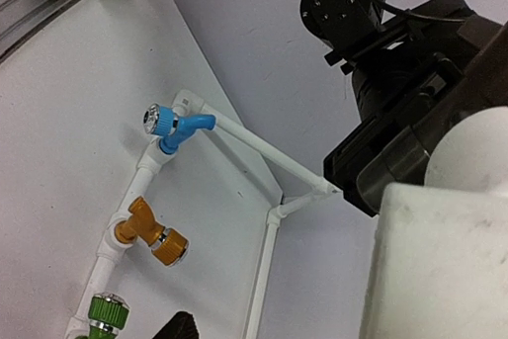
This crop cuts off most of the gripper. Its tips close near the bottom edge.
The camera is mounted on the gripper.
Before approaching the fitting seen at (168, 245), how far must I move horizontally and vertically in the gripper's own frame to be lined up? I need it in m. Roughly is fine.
left by 0.13 m / down by 0.15 m
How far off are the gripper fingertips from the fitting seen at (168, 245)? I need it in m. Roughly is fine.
0.28 m
